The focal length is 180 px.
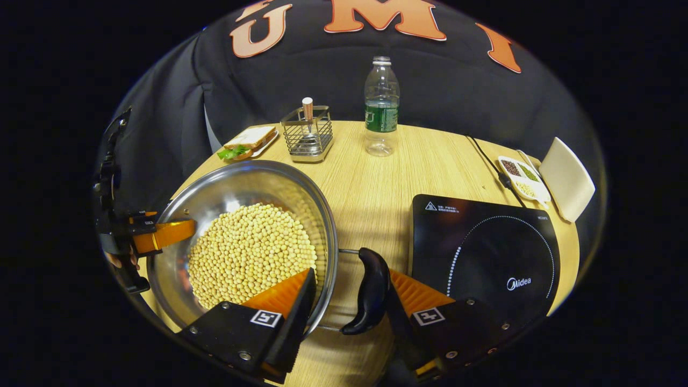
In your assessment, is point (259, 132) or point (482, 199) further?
point (259, 132)

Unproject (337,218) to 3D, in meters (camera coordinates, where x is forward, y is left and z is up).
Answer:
(0.246, 0.005, -0.013)

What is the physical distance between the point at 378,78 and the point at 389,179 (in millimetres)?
217

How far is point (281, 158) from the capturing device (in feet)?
1.203

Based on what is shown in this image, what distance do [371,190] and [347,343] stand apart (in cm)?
24.6

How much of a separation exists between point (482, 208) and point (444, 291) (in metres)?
0.141

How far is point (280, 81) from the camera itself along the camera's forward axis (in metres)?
0.457

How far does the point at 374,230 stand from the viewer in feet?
0.743

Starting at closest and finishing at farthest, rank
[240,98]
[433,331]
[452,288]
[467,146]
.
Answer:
[433,331] → [452,288] → [467,146] → [240,98]

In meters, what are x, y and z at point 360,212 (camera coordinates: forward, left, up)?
(0.250, -0.028, -0.003)

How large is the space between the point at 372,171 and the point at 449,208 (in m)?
0.167

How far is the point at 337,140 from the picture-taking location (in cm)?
40.3

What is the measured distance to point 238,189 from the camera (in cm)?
20.8

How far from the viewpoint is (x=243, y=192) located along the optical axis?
21.1cm

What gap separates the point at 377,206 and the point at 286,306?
20.4cm

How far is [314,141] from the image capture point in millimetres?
339

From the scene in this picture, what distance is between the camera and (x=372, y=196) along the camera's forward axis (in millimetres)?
271

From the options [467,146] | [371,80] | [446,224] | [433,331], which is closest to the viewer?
[433,331]

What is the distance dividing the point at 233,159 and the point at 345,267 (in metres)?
0.414

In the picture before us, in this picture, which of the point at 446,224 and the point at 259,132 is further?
the point at 259,132

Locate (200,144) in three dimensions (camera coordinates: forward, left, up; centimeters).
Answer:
(60.4, 69.7, 37.0)

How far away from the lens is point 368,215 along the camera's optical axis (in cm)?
24.5

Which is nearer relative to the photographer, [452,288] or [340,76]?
[452,288]
